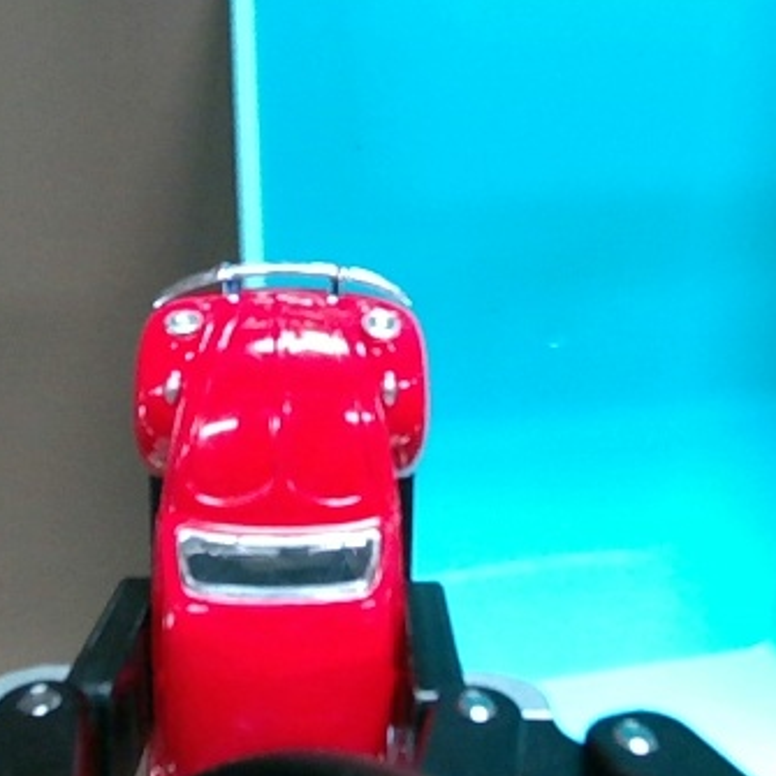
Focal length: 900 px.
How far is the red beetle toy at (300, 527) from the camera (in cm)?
13.9
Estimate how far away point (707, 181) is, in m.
0.373
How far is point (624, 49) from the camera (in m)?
0.351
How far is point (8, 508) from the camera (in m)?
0.353
